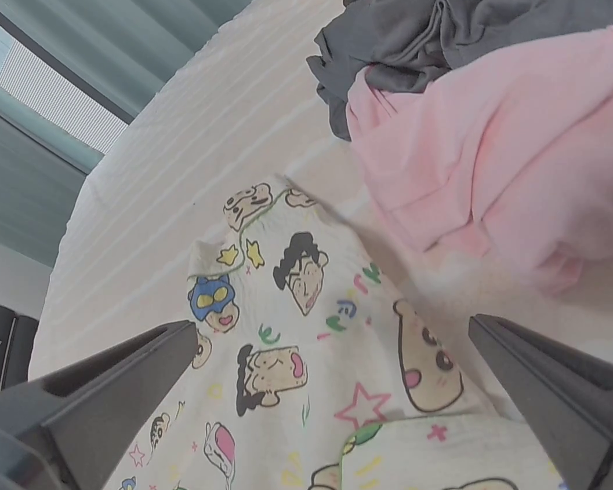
Measure the point at (356, 350) to the point at (316, 344), straight line. [meters] Answer in a sentence. Answer: It's about 0.022 m.
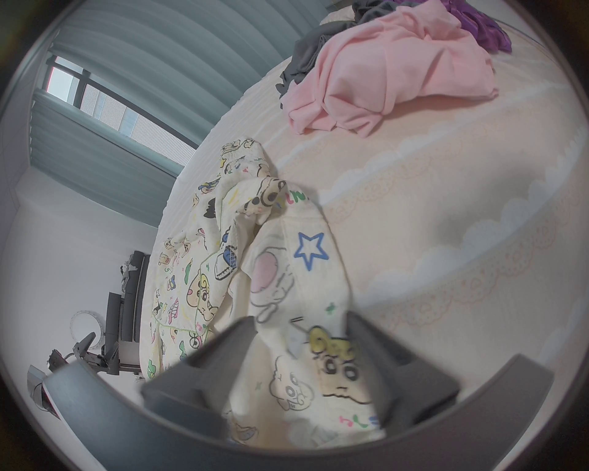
Measure the point at (252, 203) to the point at (173, 113), straight line. [meters] Answer in a sentence. Answer: It's about 1.624 m.
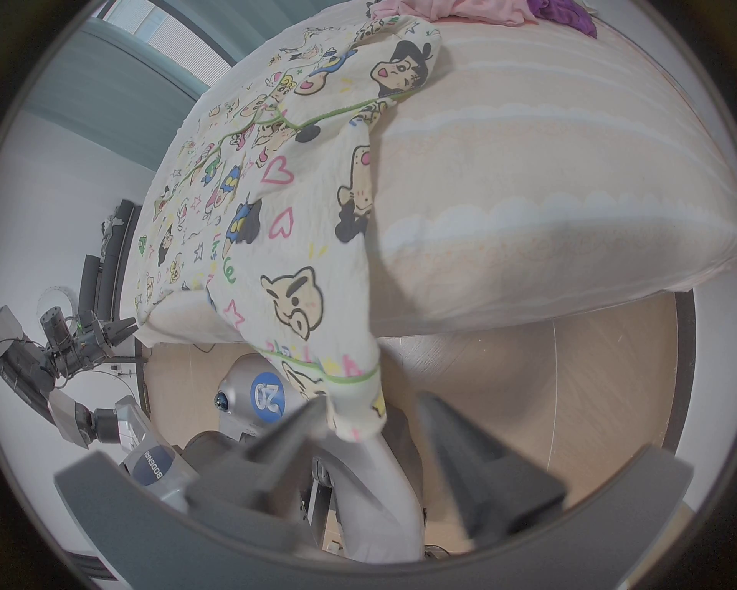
Measure the point at (252, 147) to the point at (291, 227), straight line. [meters] Answer in a sentence. Answer: It's about 0.151 m.
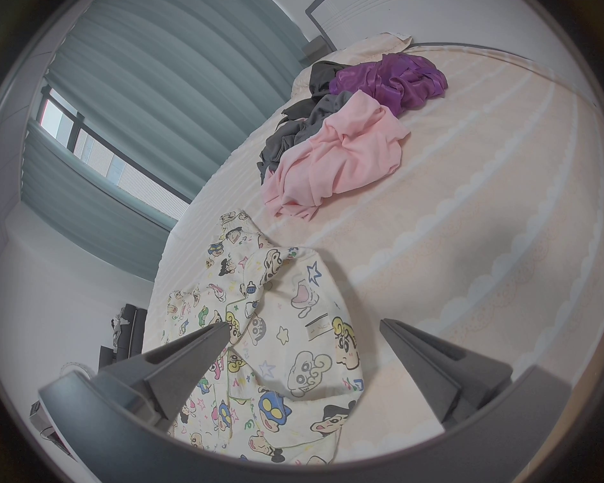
Measure the point at (310, 220) to the point at (221, 240), straight line. [meters] Answer in a sentence. Answer: It's about 0.252 m.
